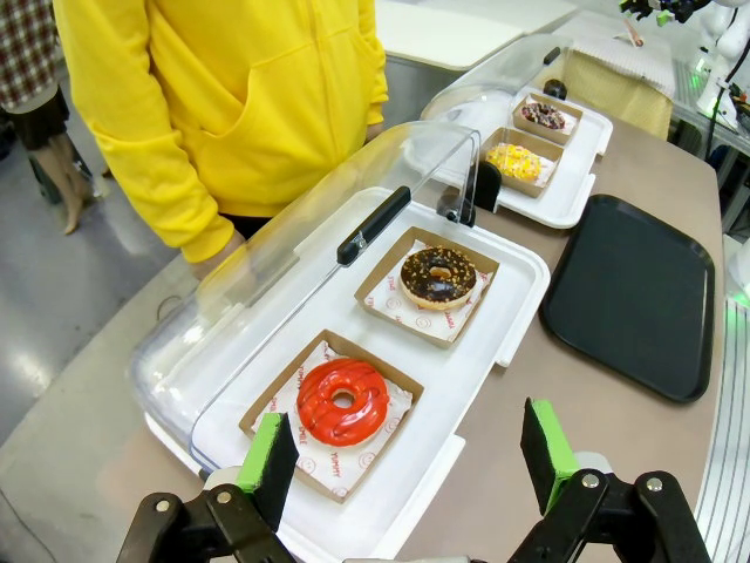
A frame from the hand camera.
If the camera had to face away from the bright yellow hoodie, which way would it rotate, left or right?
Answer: Right
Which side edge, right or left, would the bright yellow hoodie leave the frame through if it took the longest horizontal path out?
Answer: Right
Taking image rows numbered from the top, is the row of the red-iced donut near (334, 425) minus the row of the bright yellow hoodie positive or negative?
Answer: Positive
